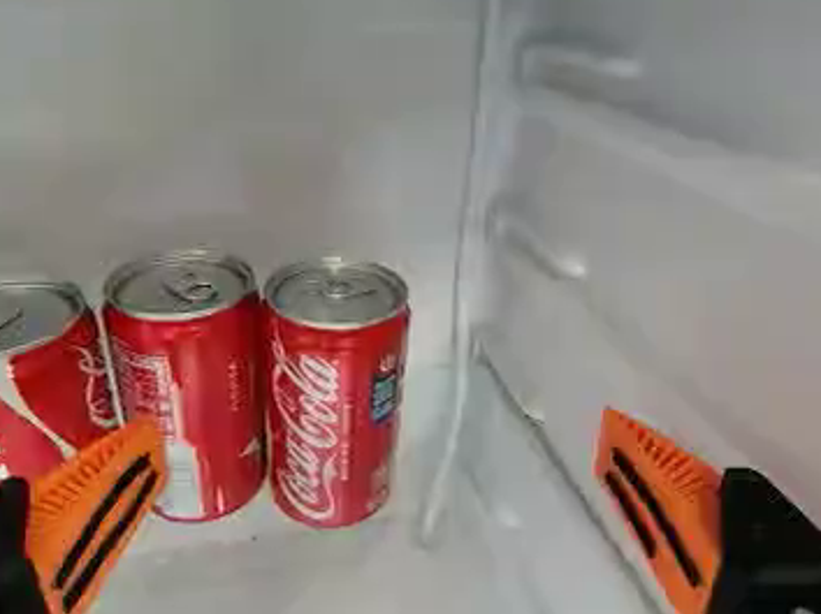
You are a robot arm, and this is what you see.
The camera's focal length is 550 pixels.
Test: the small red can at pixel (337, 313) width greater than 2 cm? Yes
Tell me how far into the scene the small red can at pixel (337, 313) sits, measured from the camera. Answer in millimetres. 198 mm
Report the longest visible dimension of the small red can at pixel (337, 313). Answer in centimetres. 11.3 cm
